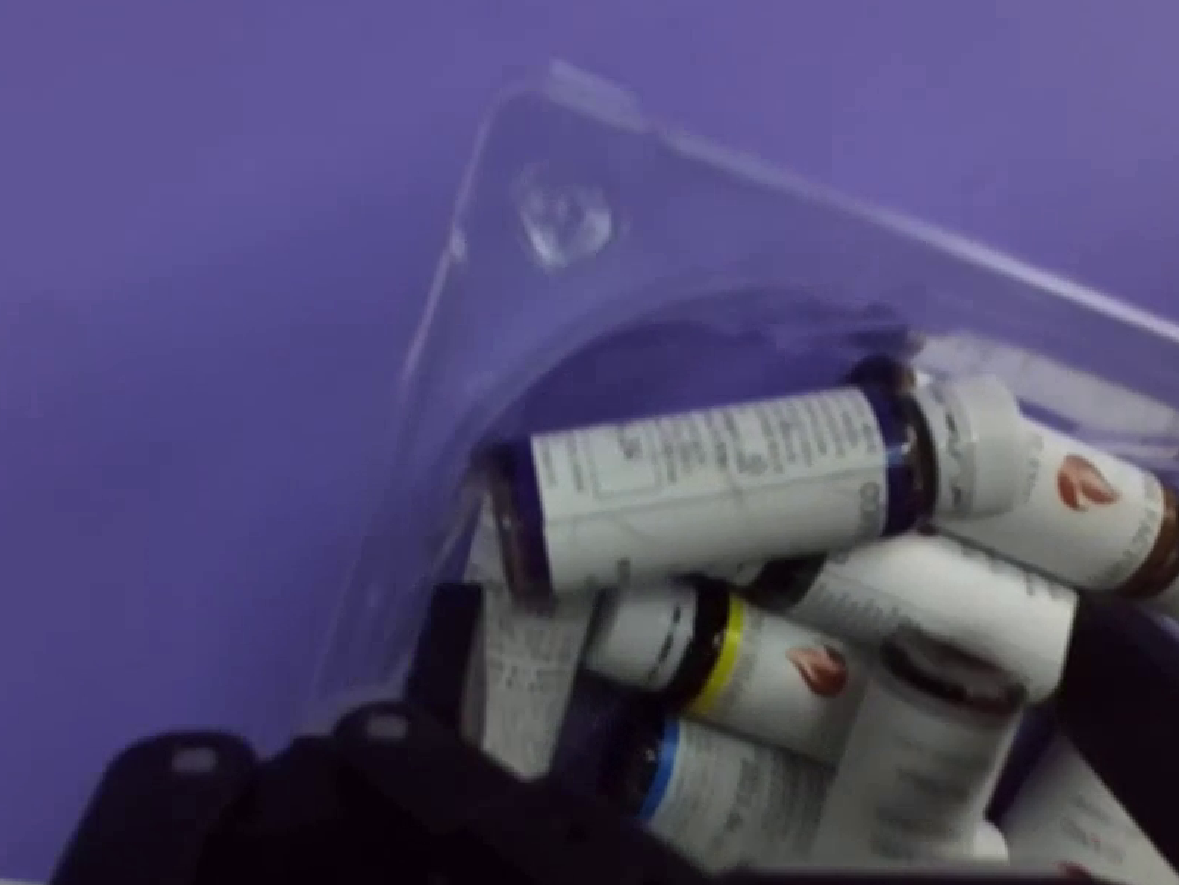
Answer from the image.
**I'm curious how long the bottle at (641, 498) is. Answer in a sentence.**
From one end to the other, the bottle at (641, 498) is roughly 8 cm.

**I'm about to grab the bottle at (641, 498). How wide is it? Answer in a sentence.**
A gripper closing on the bottle at (641, 498) needs an opening of about 2 cm.

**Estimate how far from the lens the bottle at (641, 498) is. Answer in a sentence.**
The bottle at (641, 498) lies at roughly 15 cm from the camera.

